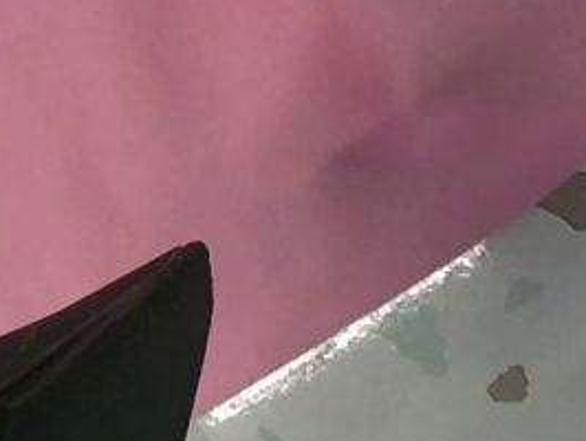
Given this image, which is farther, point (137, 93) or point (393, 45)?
point (137, 93)

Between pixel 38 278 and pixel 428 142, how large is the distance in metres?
0.096

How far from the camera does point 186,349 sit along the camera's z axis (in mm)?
143

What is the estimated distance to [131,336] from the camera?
119 mm

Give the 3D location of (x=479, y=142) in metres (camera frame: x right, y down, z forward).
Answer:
(0.035, -0.015, 0.159)

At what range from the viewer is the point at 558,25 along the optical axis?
0.146m

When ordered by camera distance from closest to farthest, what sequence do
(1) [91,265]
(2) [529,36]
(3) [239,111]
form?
(2) [529,36], (3) [239,111], (1) [91,265]

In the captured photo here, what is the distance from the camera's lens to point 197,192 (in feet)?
0.603

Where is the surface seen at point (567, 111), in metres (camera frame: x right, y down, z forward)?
(0.050, -0.020, 0.152)

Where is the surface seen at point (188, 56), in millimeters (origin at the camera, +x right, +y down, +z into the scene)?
(-20, -32, 173)

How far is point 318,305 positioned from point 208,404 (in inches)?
1.52

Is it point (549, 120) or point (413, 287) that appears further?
point (413, 287)

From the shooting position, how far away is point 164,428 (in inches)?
5.23

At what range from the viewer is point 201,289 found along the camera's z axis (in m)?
0.151

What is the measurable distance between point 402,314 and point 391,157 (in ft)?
0.111

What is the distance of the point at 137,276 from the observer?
134 millimetres

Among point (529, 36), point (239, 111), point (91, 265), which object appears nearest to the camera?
point (529, 36)

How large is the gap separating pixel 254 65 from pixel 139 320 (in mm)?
65

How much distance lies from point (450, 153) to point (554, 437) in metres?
0.065

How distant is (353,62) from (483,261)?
0.151ft

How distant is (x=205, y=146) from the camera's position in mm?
179

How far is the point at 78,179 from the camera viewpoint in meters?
0.192

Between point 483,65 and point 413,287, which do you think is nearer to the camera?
point 483,65
